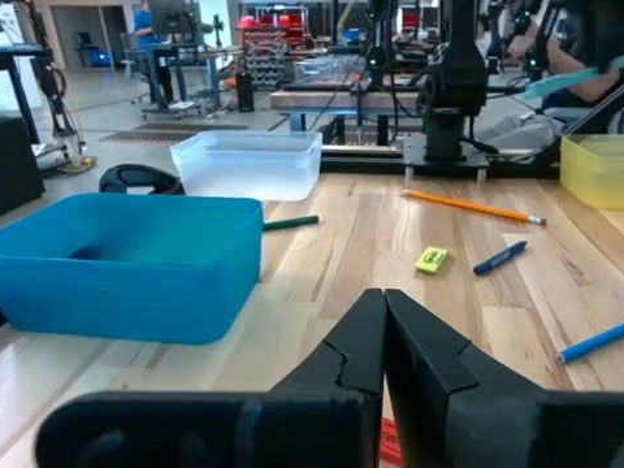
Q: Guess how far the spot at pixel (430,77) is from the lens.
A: 59.7 cm
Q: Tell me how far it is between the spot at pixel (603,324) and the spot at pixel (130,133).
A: 497.1 cm
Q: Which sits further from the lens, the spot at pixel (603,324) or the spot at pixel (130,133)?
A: The spot at pixel (130,133)
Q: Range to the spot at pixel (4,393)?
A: 27.7 cm
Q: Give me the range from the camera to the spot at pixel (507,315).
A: 31.5 cm
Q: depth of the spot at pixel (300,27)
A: 494.8 cm
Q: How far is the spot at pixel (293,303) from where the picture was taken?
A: 34.8 cm
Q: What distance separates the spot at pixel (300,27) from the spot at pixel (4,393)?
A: 529.9 cm
